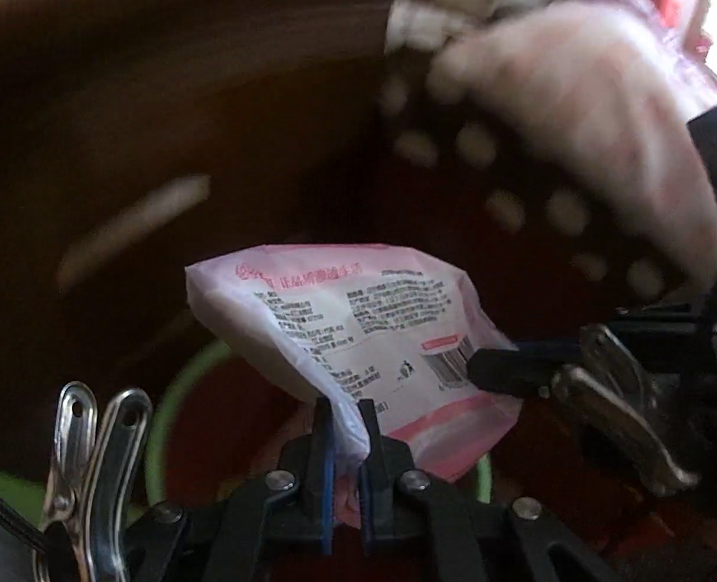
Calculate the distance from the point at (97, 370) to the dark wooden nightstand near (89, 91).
173 mm

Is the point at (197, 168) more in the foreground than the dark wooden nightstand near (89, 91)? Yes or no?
no

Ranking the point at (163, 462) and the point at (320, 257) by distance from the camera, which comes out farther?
the point at (163, 462)

